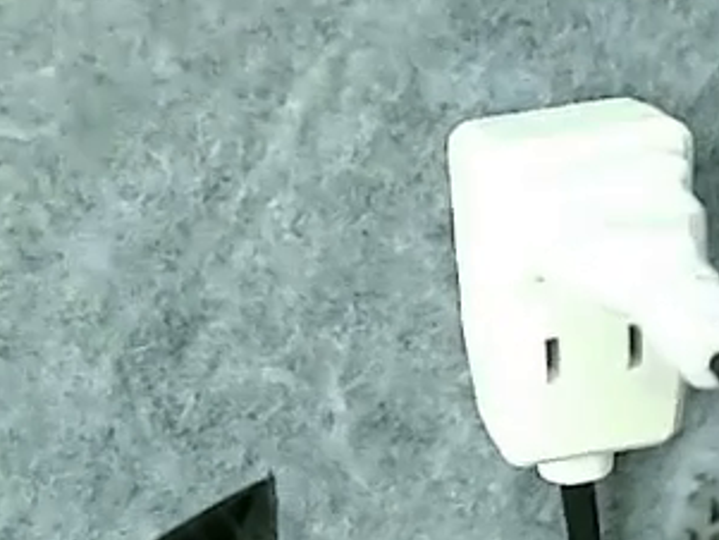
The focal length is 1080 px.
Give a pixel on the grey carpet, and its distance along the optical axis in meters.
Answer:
(5, 123), 0.165 meters

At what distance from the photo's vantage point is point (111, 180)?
167 millimetres

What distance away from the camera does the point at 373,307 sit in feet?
0.565

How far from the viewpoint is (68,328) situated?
17.5cm

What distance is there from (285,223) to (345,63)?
2.6 cm

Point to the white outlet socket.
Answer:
[552,326]

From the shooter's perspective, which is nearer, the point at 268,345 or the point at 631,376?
the point at 631,376

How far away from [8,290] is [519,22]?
8.9cm

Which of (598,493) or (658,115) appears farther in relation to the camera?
(598,493)

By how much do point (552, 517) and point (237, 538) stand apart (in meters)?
0.081

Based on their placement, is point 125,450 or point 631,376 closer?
point 631,376

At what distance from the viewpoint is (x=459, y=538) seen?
18.5 cm

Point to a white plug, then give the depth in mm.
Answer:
(653, 254), 136 mm

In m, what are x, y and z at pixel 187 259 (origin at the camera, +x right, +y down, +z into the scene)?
(-0.027, -0.002, 0.171)

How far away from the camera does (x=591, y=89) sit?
0.161 m

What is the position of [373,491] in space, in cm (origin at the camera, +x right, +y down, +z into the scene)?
(0.2, 3.8, 18.3)

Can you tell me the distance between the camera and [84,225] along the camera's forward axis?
169 millimetres

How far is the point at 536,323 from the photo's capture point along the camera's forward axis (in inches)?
5.90

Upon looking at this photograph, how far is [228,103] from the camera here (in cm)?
16.3

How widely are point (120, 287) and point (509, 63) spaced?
0.069 metres
